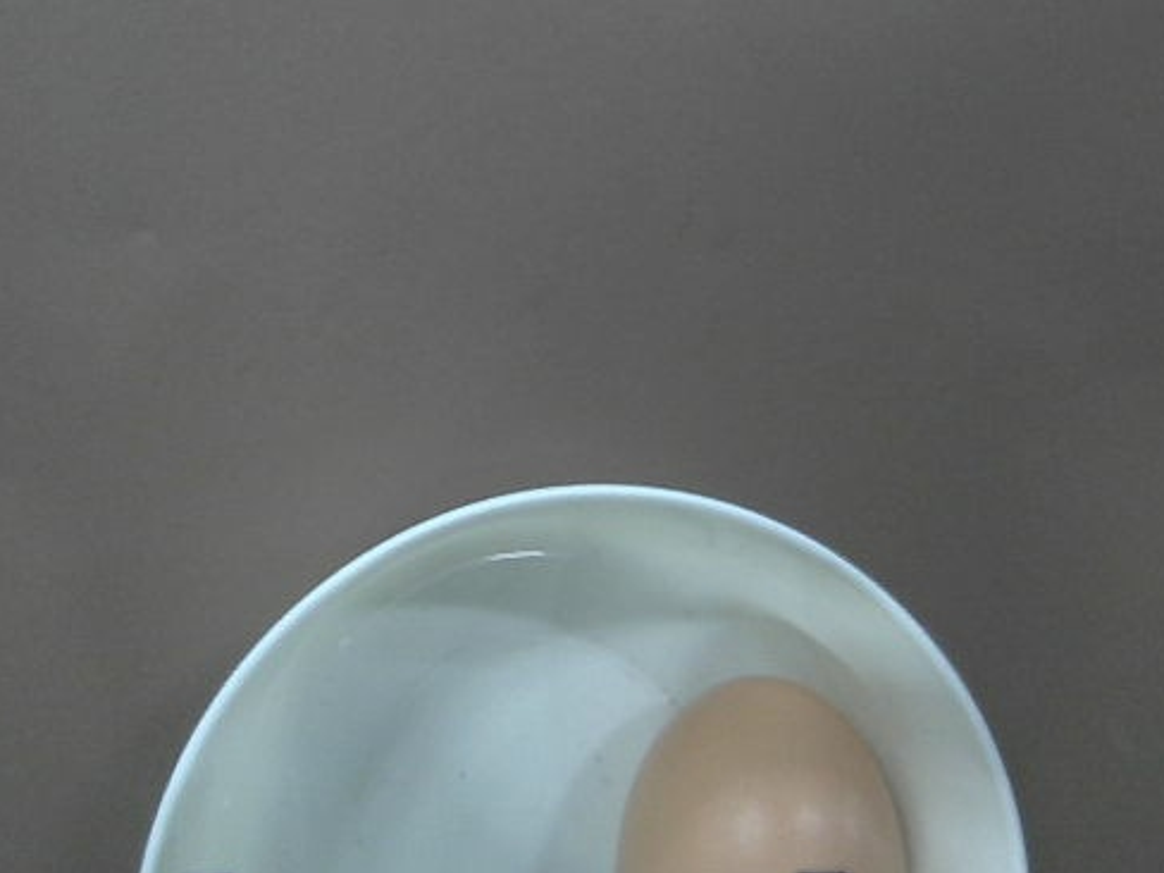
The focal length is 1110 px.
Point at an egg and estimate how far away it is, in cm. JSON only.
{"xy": [764, 788], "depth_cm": 15.8}
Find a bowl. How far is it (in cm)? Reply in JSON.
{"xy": [437, 688], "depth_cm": 18.2}
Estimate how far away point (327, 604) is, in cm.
16.3
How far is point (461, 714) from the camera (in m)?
0.182
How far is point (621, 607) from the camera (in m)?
0.184
